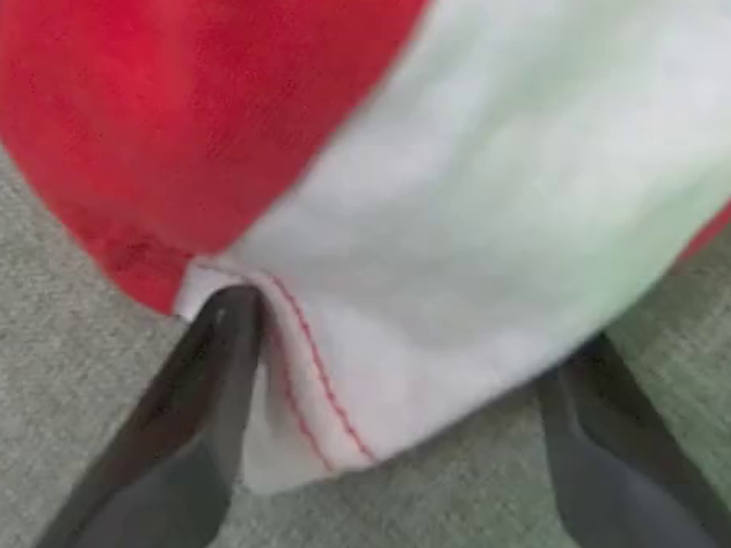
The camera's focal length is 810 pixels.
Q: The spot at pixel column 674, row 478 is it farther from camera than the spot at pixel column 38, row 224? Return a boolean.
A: False
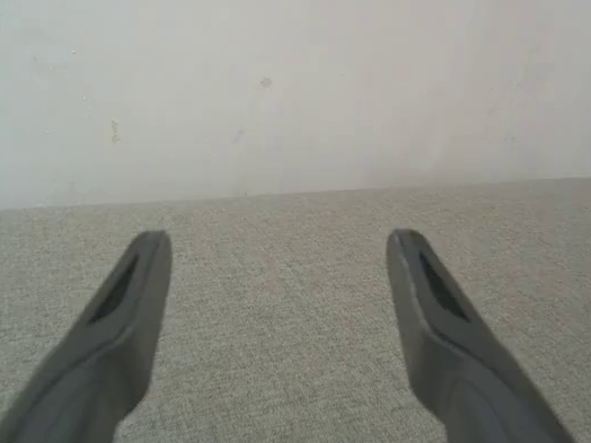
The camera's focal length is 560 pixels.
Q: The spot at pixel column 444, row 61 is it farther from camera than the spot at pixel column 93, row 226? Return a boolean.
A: True
